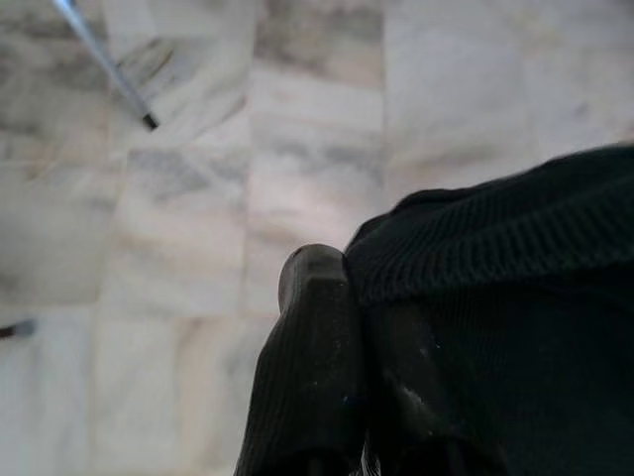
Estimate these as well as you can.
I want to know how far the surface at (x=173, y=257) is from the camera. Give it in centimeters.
It's about 79.0 centimeters away.
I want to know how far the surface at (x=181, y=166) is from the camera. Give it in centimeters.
It's about 84.4 centimeters away.
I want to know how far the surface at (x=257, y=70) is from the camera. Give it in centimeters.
It's about 92.0 centimeters away.
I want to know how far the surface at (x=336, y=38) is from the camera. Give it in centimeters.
It's about 95.2 centimeters away.
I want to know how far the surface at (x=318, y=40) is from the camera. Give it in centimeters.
It's about 95.1 centimeters away.
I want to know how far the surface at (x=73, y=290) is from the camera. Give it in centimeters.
It's about 78.6 centimeters away.
